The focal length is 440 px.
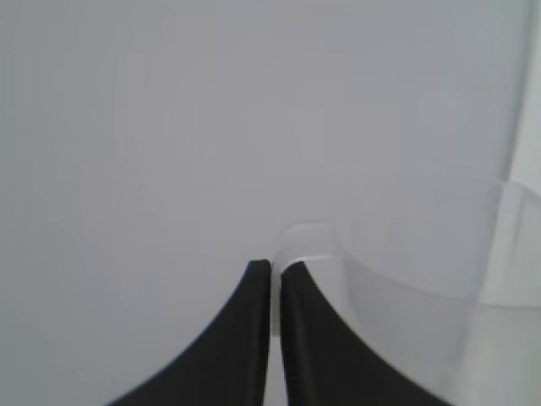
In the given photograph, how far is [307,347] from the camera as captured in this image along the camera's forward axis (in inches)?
3.09

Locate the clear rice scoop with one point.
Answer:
[406, 296]

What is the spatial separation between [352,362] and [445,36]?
19.32 inches

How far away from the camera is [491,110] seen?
19.38 inches

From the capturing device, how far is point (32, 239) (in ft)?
1.536

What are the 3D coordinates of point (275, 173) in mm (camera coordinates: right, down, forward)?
(0, -20, 478)

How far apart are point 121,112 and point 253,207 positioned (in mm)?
173

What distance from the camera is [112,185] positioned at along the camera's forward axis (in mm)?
470

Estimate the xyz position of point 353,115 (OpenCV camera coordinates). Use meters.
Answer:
(0.086, -0.084, 0.482)

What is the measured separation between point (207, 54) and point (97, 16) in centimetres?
11.9

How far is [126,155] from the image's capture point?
469 mm

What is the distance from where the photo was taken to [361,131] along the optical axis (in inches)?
19.03

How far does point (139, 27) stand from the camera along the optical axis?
18.19 inches

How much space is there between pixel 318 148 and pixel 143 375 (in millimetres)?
314

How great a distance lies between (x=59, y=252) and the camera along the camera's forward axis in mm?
470
